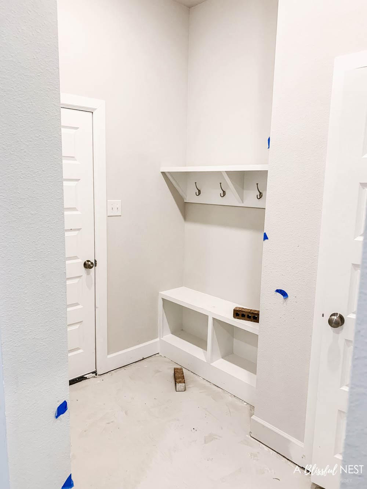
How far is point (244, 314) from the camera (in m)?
2.41
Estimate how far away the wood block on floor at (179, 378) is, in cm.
254.5
